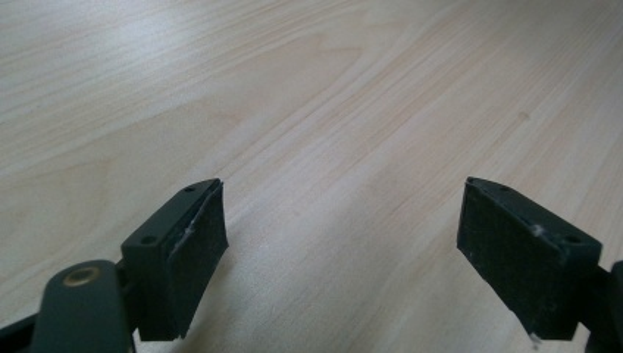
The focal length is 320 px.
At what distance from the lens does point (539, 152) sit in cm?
16.0

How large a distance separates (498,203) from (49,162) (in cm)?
15.3

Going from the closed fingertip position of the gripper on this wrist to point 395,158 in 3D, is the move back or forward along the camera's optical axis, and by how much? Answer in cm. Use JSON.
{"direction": "forward", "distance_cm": 3.1}

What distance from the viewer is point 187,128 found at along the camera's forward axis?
13.6 cm

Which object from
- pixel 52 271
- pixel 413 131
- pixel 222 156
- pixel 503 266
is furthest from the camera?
pixel 413 131

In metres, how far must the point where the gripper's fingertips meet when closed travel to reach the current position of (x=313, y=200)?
0.018

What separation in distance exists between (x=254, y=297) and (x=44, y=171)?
0.302 feet

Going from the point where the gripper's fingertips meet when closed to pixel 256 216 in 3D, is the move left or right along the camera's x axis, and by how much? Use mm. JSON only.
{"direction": "left", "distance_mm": 31}

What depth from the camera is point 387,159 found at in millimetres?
144

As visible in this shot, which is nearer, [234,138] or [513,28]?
[234,138]

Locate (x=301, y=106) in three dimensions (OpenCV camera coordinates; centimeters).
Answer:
(-0.5, -3.3, 15.1)

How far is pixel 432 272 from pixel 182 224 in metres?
0.094

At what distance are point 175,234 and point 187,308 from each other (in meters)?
0.017

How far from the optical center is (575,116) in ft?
0.578

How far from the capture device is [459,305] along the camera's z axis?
117 mm

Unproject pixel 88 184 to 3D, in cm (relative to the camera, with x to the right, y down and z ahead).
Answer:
(-8.3, 0.3, 11.8)

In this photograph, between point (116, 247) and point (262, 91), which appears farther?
point (262, 91)

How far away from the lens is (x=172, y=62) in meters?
0.153

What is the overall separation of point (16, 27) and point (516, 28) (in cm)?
28.3

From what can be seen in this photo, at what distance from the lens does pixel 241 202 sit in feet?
0.407

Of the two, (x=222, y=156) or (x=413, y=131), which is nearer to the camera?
(x=222, y=156)

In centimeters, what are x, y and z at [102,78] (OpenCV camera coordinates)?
(-9.4, -4.4, 14.2)

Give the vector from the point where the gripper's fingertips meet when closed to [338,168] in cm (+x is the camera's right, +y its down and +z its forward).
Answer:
(0.2, -1.1, 2.4)

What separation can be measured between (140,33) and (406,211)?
15.4 centimetres

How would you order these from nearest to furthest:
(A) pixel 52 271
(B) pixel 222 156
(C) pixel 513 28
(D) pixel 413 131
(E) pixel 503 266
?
(E) pixel 503 266 < (A) pixel 52 271 < (B) pixel 222 156 < (D) pixel 413 131 < (C) pixel 513 28

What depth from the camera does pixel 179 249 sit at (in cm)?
6.7

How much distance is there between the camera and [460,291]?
119mm
